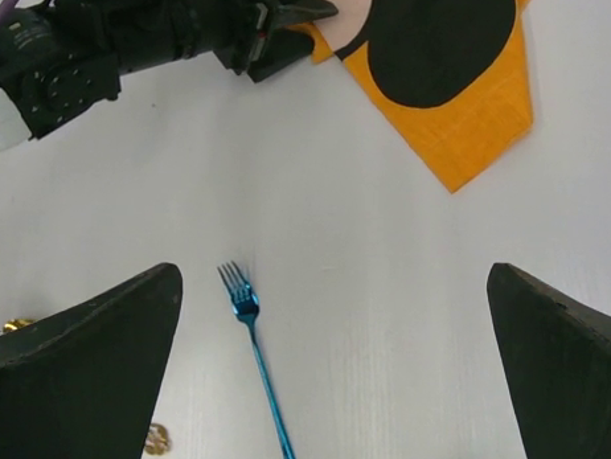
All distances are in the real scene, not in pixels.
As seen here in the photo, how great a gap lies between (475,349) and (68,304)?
1.317ft

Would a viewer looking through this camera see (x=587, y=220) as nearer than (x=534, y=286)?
No

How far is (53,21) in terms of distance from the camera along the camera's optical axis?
36.6 centimetres

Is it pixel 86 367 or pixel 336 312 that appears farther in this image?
pixel 336 312

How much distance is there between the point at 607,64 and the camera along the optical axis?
1.426ft

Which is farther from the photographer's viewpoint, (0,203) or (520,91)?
(0,203)

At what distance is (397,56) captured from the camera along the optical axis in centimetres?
48.8

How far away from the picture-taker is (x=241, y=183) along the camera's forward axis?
1.690 ft

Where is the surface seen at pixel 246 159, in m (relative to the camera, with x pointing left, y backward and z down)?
(0.058, -0.518, -0.070)

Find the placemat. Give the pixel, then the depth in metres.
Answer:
(451, 23), 0.472 metres

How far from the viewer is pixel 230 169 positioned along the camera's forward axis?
521 millimetres

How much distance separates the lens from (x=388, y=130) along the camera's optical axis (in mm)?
482

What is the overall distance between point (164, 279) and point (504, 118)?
0.384 meters

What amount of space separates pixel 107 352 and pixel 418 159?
399mm

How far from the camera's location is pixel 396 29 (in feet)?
1.613

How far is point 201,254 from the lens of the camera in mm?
514

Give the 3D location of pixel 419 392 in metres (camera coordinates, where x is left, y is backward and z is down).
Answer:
(-0.096, -0.435, 0.136)

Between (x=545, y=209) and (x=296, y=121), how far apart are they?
0.246 metres
